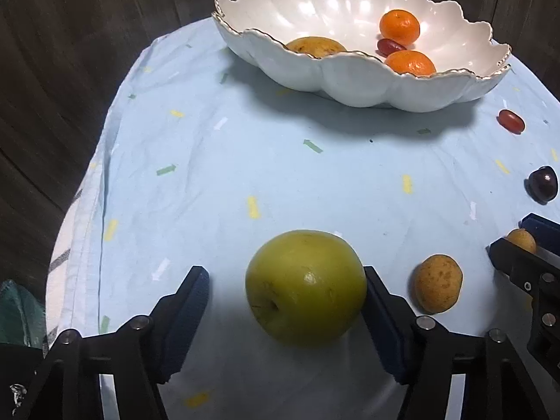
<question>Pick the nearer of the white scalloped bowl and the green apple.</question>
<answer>green apple</answer>
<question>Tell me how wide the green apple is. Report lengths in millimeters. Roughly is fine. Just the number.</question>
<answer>46</answer>
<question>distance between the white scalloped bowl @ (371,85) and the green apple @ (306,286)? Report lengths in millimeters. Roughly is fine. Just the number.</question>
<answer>113</answer>
